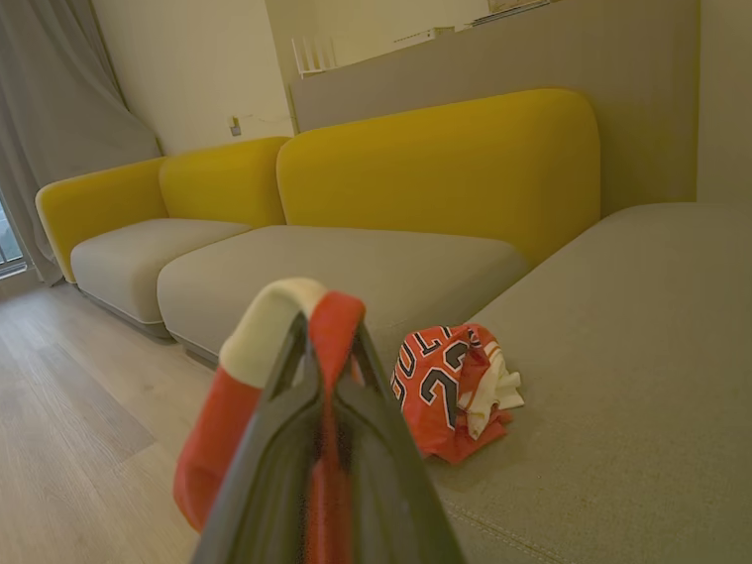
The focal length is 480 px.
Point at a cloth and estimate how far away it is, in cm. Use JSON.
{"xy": [456, 388], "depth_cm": 49.0}
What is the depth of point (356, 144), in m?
1.625
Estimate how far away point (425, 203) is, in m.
1.466
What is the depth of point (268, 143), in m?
2.076
